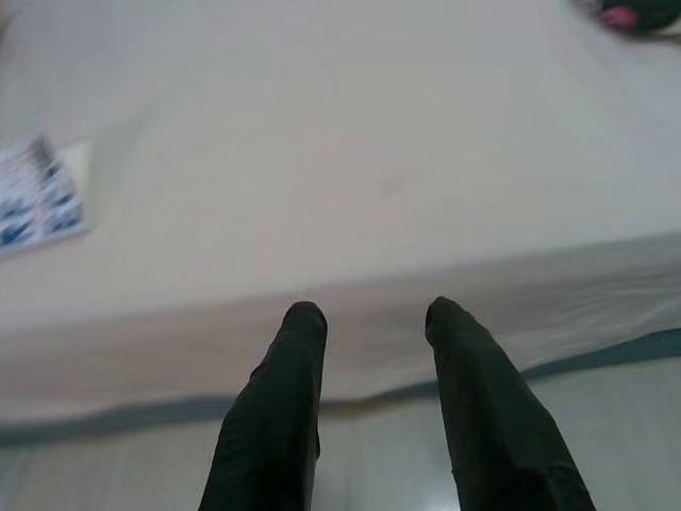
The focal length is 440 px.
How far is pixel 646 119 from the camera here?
42.9 centimetres

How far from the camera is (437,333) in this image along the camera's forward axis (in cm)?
9.3

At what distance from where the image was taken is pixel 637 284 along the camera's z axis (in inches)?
17.14

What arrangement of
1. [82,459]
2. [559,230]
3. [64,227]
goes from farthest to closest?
1. [82,459]
2. [64,227]
3. [559,230]

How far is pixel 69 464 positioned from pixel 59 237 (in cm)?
58.7

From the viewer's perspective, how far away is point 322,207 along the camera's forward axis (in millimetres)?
427

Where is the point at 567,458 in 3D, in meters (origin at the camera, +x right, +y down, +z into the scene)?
(0.033, 0.030, 0.063)

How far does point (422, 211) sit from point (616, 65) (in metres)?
0.287

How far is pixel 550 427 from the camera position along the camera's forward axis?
65 millimetres

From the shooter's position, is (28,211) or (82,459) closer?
(28,211)

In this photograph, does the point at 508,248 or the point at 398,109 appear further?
the point at 398,109

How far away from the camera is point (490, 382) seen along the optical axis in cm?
7.1

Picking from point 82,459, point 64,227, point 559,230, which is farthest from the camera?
point 82,459

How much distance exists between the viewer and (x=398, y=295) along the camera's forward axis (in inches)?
15.70

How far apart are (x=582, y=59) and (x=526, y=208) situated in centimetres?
22.6

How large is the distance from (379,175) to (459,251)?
114mm

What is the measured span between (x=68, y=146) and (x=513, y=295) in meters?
0.549

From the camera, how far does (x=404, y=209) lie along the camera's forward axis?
1.350ft

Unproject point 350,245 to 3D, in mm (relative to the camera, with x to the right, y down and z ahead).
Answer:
(6, -9, 402)

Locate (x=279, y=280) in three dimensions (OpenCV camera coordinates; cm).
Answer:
(-6.1, 2.4, 40.9)

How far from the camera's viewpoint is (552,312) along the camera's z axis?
0.459 m

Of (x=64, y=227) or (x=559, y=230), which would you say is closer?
(x=559, y=230)

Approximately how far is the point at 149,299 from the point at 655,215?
468 mm
